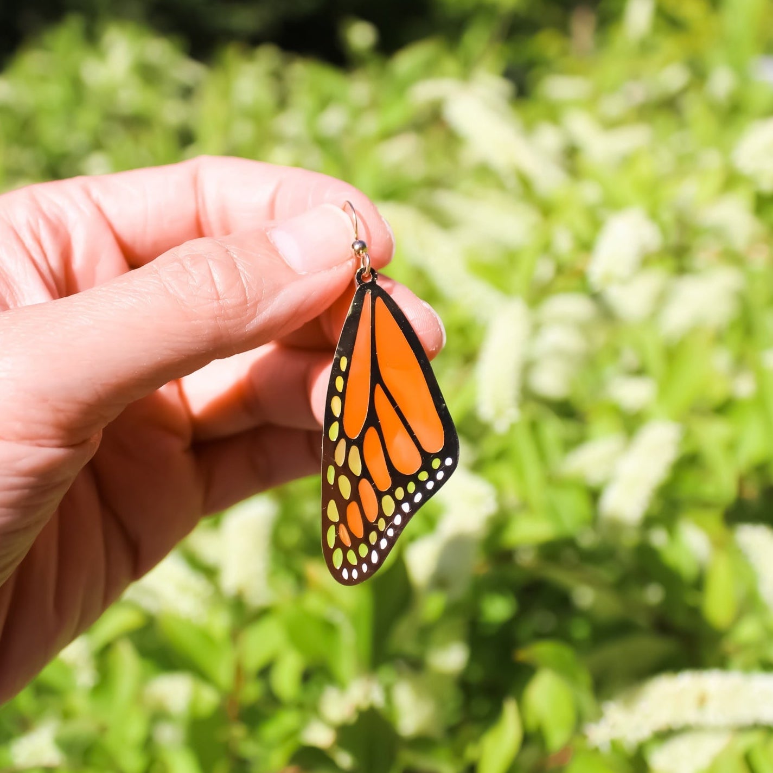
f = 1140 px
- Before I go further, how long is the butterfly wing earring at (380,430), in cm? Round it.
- around 6 centimeters
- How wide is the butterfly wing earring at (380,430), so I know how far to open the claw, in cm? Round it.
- around 2 centimeters
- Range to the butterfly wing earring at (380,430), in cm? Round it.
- around 17 centimeters
